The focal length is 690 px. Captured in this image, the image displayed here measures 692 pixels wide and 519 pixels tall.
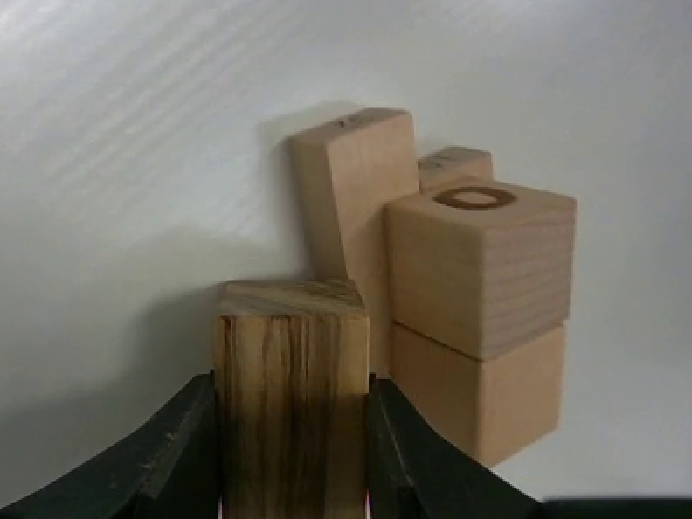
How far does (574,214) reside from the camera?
0.487 ft

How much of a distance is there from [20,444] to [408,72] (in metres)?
0.119

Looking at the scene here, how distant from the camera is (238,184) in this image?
14.7cm

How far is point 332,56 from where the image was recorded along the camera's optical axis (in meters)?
0.153

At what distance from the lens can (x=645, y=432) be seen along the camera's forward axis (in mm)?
294

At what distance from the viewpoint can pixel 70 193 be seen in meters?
0.127

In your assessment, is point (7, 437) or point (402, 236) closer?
point (7, 437)

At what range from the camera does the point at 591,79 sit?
20.9 cm

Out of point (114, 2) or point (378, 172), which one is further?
point (378, 172)

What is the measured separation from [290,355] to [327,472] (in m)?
0.026

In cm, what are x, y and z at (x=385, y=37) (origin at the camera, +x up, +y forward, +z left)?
(5.0, 16.0, -0.9)

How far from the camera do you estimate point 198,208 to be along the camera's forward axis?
143mm

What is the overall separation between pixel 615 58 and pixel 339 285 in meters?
0.123

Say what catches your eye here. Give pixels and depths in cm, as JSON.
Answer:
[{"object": "pale bar", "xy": [348, 214], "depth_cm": 15.0}, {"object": "streaked brown block", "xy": [292, 415], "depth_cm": 13.0}, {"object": "wood block tower", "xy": [477, 308], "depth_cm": 14.0}]

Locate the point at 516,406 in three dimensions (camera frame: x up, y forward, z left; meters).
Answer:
(-0.034, 0.157, -0.039)

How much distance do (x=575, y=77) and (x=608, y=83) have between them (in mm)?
17

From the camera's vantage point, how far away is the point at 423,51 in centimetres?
16.8
